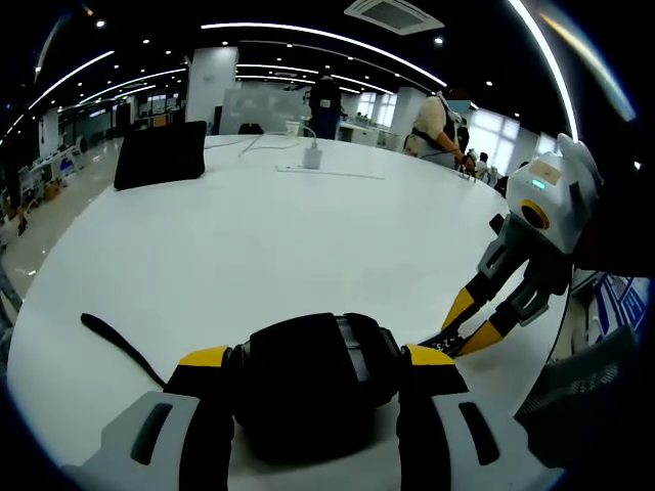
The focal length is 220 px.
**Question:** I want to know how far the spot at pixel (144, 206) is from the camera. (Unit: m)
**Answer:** Approx. 0.287 m.

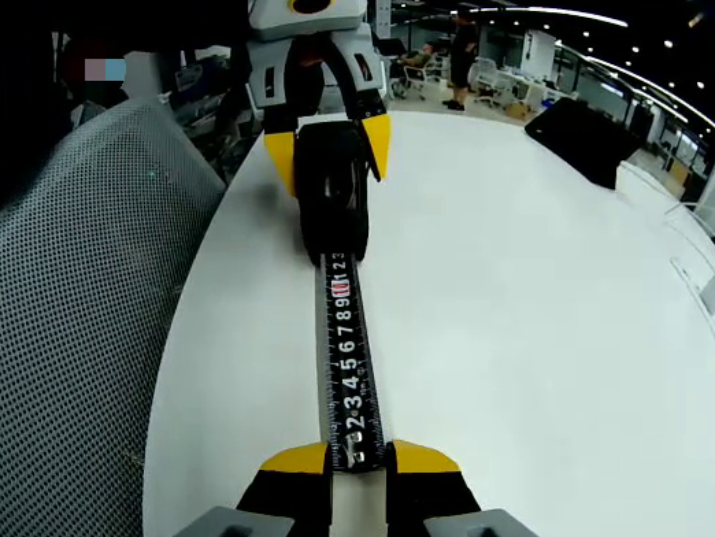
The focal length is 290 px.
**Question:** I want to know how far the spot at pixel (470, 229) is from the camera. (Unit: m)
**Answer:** Approx. 0.233 m.

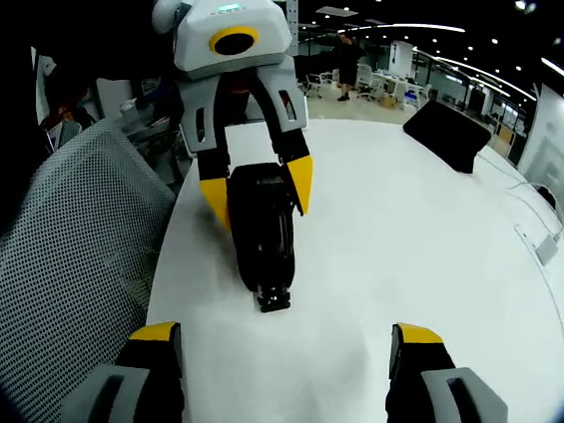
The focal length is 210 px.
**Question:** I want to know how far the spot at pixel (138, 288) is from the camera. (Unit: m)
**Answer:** Approx. 0.181 m.

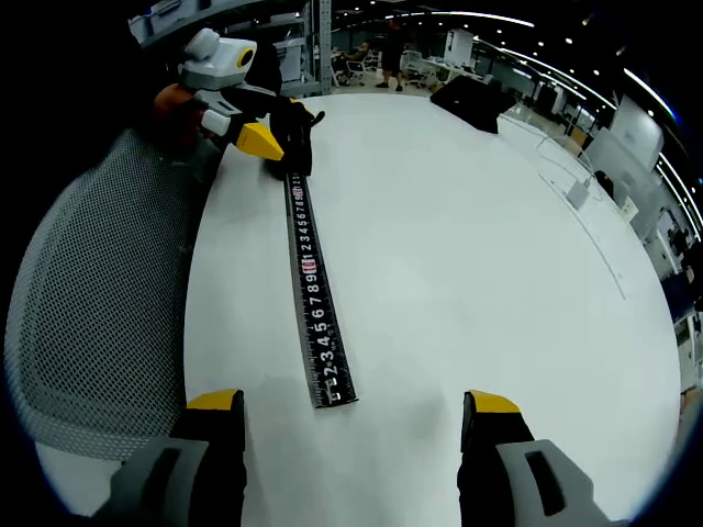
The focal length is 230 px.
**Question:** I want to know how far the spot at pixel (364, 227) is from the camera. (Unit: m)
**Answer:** Approx. 0.211 m.

